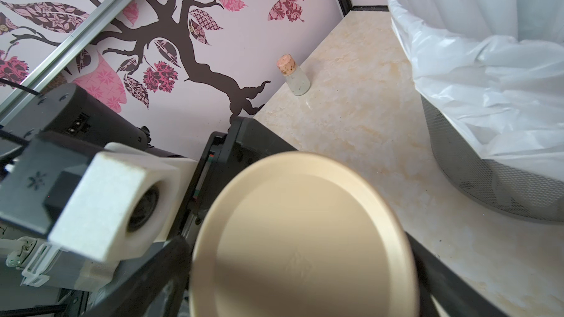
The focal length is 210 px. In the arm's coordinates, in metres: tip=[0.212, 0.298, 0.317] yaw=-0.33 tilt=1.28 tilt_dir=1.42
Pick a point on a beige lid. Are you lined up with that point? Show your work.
Beige lid: at (283, 212)
Going straight down, the gripper lands at: (403, 313)
Offset right in the picture: about 0.006 m (as if seen from straight overhead; perspective puts the point's pixel left of the landing spot)
Offset up in the picture: about 0.006 m
Picture right, in the arm's axes = (cos(yaw), sin(yaw)) = (cos(-0.33), sin(-0.33)) = (0.946, -0.324)
Picture up, in the arm's axes = (-sin(yaw), cos(yaw)) = (0.324, 0.946)
Move = offset right * picture right + offset up * picture up = 0.006 * (0.946, -0.324) + 0.006 * (0.324, 0.946) = (0.008, 0.004) m
Goal = tip + move = (0.212, 0.298) + (0.008, 0.004) = (0.220, 0.302) m
Distance to move = sqrt(0.008^2 + 0.004^2) = 0.009 m
Lined up (within 0.02 m)? 0.009 < 0.02, so yes
